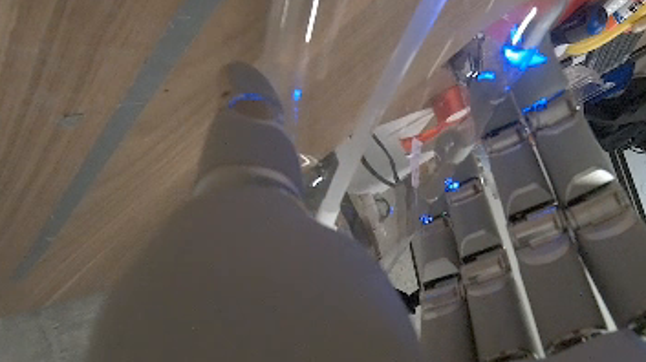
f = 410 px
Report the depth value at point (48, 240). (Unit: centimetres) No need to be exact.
55 centimetres
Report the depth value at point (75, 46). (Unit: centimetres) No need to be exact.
29 centimetres
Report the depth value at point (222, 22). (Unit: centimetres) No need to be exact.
30 centimetres
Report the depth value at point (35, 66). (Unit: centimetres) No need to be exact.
29 centimetres
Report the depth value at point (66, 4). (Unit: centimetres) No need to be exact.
26 centimetres
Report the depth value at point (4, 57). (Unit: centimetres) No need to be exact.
28 centimetres
